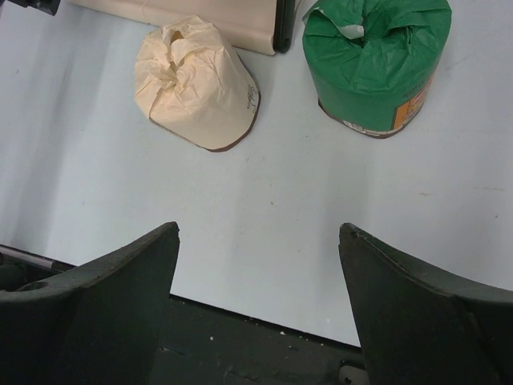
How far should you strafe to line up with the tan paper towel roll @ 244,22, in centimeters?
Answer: left 1.8 cm
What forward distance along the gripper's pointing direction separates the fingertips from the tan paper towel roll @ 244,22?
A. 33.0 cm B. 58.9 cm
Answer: A
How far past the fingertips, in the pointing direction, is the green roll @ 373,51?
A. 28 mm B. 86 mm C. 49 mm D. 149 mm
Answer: D
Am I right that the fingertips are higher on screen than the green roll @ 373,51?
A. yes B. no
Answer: B
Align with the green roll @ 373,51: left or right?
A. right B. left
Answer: A
